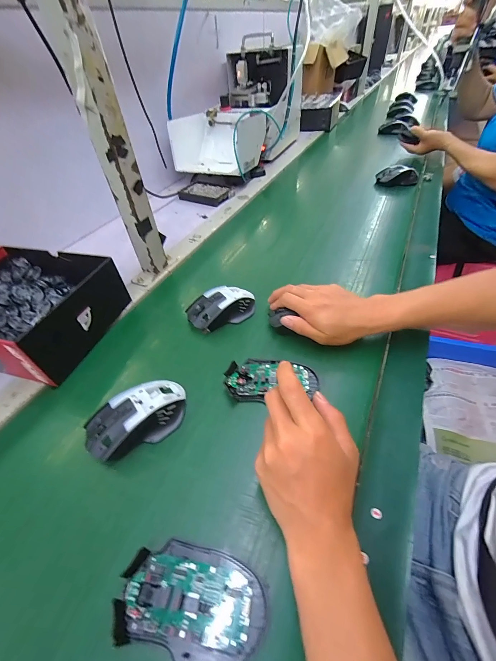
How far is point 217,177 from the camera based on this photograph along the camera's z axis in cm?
82.1

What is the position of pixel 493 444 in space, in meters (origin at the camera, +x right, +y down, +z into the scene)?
(0.560, 0.260, 0.656)

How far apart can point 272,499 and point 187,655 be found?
0.12 metres

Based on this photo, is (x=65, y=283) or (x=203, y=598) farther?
(x=65, y=283)

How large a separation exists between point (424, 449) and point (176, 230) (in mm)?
693

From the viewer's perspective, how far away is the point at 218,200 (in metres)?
0.77

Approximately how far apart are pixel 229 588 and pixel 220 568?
1.4cm

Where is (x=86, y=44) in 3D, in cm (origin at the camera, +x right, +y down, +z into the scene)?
(-19.0, -33.6, 33.6)

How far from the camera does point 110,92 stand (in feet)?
1.23

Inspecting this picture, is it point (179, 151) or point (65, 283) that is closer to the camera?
point (65, 283)

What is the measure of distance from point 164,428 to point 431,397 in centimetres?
70.9

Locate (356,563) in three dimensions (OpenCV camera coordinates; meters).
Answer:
(0.076, 0.163, 0.201)

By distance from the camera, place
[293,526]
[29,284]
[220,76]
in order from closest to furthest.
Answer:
[293,526] → [29,284] → [220,76]

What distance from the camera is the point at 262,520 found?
0.27 m

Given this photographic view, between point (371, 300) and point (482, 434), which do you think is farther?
point (482, 434)

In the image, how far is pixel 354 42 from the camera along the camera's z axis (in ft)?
5.46

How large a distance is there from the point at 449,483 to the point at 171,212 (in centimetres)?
81.8

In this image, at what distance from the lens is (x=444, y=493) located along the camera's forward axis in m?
0.41

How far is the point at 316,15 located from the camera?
4.439ft

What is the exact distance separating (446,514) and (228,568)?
319 mm

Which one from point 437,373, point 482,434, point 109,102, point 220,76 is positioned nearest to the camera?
point 109,102

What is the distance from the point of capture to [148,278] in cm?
54.9

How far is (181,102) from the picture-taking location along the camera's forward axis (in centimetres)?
106.4
